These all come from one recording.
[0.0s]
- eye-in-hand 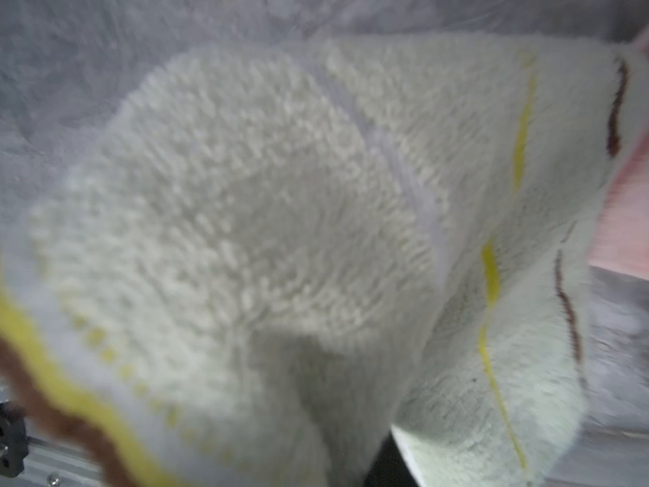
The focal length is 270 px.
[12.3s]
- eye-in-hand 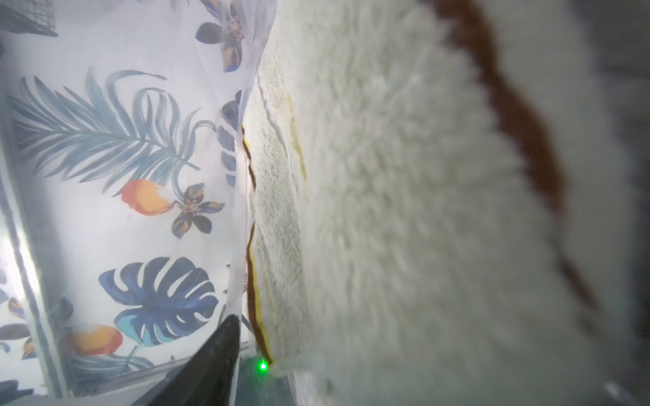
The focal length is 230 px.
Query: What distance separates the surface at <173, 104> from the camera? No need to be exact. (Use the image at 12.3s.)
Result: 17 inches
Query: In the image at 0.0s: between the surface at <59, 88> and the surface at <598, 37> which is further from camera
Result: the surface at <59, 88>
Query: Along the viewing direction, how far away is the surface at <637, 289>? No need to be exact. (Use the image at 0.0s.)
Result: 6 inches
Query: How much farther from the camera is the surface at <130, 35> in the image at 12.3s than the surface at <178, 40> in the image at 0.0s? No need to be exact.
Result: 9 inches
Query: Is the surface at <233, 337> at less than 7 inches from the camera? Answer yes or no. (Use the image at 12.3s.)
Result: yes
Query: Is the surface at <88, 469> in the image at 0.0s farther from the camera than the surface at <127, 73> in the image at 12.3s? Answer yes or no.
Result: no
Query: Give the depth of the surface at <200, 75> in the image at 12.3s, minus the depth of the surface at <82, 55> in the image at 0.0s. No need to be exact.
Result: 10 inches
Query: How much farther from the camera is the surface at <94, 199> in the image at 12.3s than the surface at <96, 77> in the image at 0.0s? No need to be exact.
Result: 10 inches
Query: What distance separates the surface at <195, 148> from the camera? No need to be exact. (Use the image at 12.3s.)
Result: 18 inches
